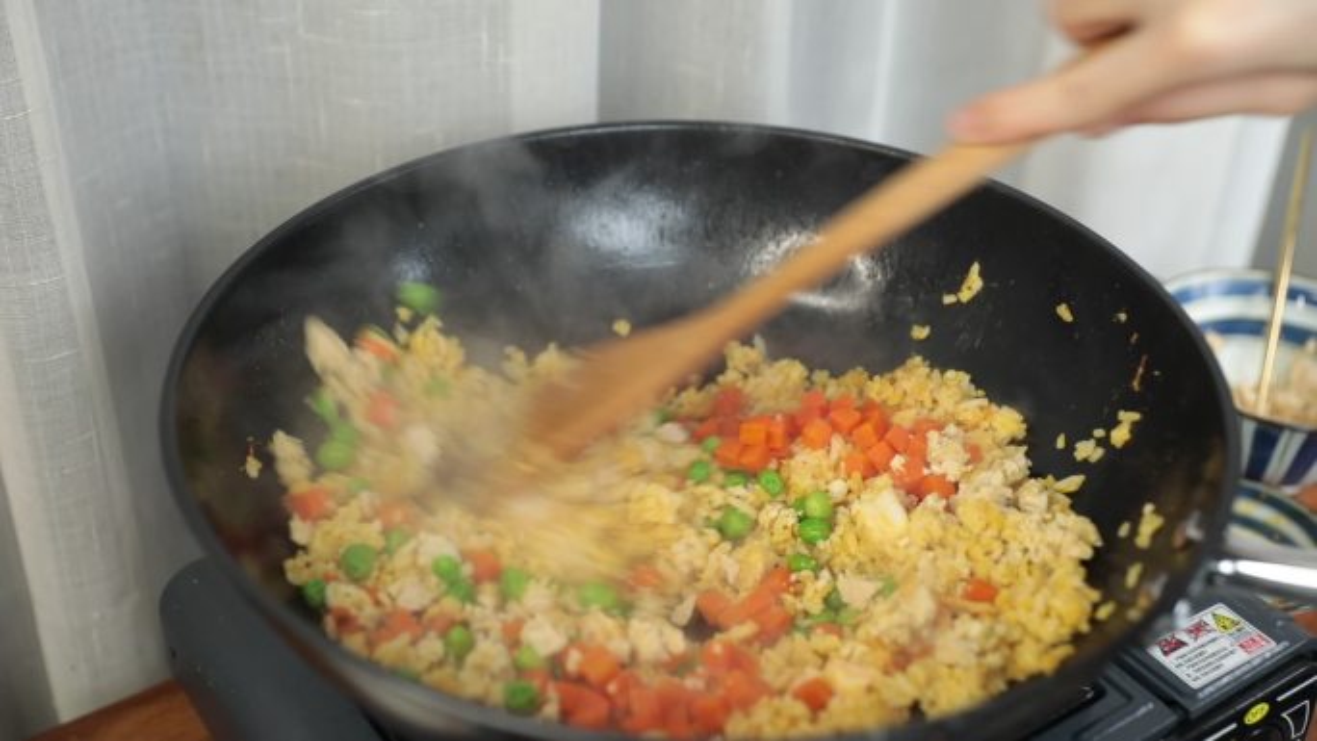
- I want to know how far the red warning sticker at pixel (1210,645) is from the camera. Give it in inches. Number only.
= 25.0
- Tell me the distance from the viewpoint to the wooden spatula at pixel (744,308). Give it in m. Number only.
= 0.642
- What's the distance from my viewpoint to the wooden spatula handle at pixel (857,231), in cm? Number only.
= 61.5
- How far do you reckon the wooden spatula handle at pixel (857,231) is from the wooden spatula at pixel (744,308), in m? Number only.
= 0.048
